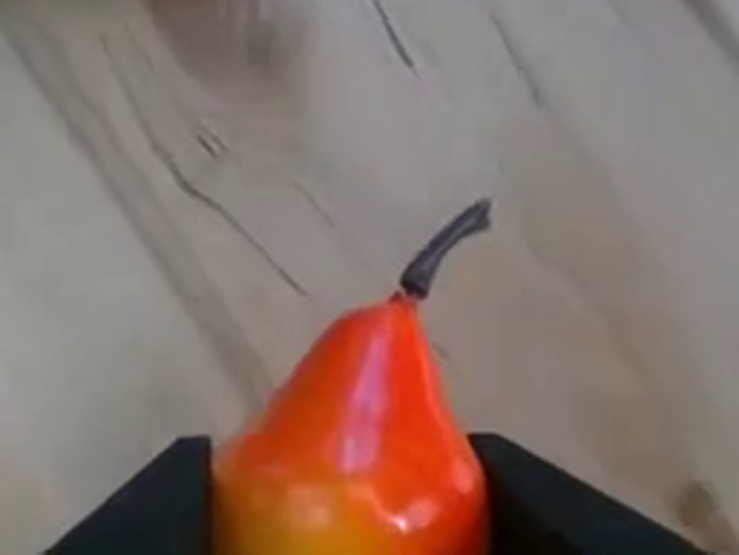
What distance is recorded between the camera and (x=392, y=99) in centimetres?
13.6

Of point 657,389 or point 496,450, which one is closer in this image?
point 496,450

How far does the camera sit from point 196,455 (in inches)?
3.80

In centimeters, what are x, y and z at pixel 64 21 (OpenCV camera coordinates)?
(-4.8, -4.0, 14.3)

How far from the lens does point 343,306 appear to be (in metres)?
0.138

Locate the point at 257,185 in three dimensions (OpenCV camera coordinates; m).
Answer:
(-0.017, -0.014, 0.139)

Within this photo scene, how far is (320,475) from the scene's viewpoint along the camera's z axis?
3.65 inches

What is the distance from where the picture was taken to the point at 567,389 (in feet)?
0.439

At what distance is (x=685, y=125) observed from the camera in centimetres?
12.9

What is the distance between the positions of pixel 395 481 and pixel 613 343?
5.1 cm

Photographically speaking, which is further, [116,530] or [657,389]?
[657,389]

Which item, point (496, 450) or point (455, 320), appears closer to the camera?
point (496, 450)

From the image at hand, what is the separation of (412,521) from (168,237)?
69 millimetres

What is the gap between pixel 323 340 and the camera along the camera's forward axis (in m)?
0.106

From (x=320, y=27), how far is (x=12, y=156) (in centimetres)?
5.4

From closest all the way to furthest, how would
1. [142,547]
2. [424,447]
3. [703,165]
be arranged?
[142,547]
[424,447]
[703,165]

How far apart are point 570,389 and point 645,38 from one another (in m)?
0.048

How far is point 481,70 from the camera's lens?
133mm

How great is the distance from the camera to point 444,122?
134mm

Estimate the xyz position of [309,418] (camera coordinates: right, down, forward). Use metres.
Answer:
(-0.007, 0.015, 0.097)

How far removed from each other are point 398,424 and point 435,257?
4.2 cm

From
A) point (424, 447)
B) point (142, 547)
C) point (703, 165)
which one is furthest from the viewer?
point (703, 165)

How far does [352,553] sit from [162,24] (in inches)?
3.43
